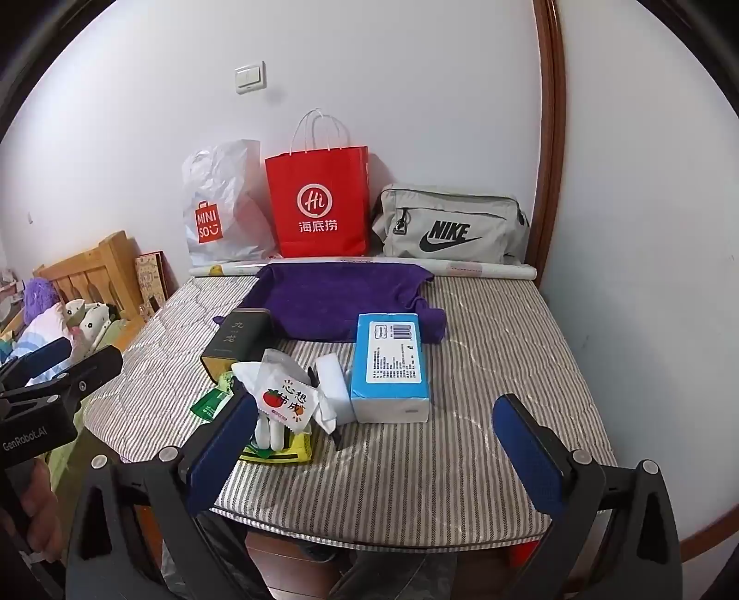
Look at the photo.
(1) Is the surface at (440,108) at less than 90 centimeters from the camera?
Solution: yes
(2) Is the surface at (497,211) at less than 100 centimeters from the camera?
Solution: yes
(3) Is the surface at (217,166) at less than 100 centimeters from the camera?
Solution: yes
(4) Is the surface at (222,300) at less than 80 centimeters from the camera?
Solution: yes
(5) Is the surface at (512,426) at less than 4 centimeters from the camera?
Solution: no
